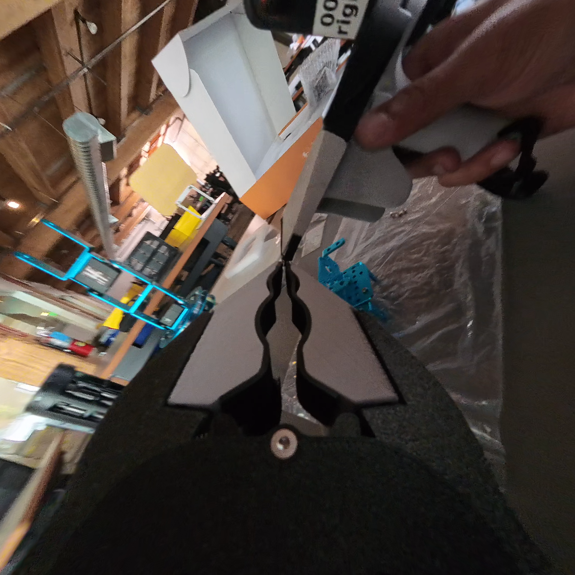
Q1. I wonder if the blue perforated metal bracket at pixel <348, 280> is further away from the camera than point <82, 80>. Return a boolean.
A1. False

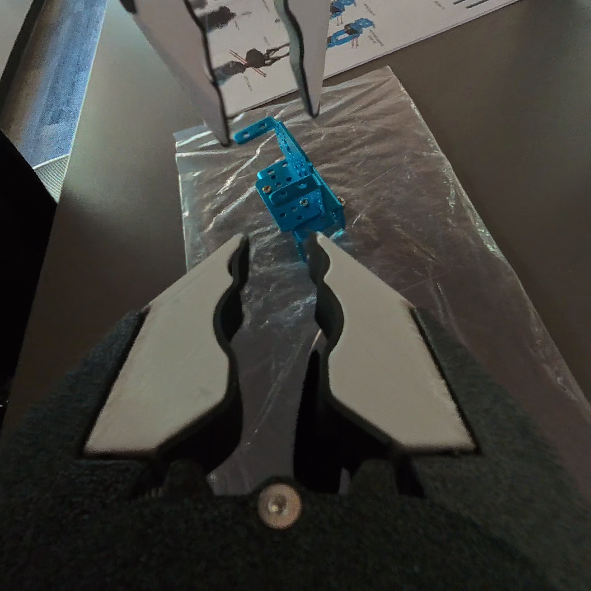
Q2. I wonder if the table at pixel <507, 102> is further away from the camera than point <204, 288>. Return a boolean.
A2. True

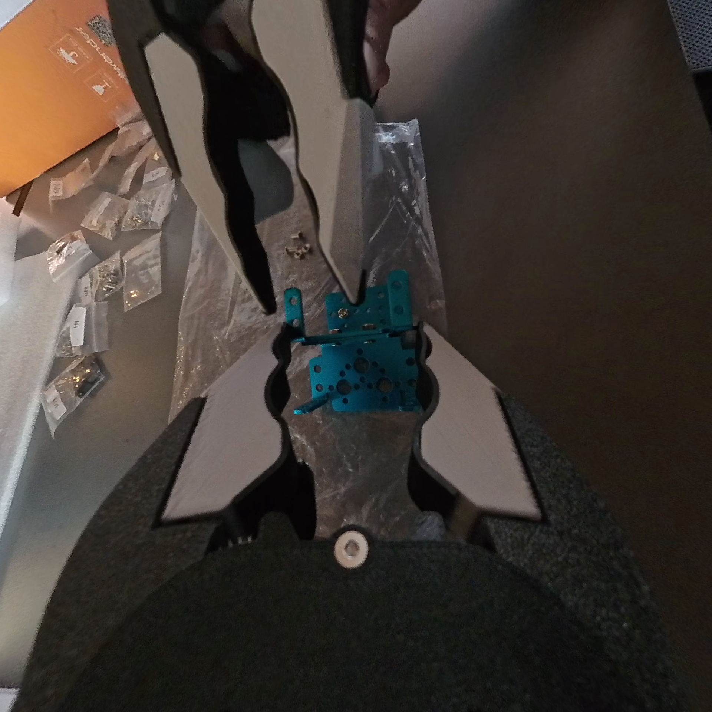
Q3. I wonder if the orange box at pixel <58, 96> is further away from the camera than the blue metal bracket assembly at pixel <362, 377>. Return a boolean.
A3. True

